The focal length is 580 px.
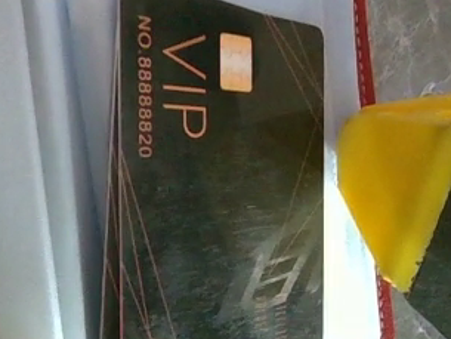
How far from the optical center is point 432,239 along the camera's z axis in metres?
0.108

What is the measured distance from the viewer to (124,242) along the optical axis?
0.099 metres

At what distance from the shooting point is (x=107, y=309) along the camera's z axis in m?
0.097

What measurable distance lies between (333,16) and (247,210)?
5.3 cm

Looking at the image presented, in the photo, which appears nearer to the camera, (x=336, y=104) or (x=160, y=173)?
(x=160, y=173)

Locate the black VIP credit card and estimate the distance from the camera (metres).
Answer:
[216,222], 0.112 metres

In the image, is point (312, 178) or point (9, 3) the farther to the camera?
point (312, 178)

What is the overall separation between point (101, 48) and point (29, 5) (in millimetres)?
14

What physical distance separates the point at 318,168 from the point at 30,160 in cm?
6.6

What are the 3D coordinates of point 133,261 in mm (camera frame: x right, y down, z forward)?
(-16, 16, 100)

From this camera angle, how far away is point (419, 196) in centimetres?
10.7

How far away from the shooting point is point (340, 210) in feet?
0.465

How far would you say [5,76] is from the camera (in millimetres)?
88

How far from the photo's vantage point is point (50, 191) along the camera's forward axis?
93mm

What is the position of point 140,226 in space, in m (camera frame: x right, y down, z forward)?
(-0.015, 0.010, 0.100)

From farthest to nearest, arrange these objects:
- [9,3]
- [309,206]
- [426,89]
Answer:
[426,89]
[309,206]
[9,3]

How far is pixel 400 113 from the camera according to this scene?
0.118 metres
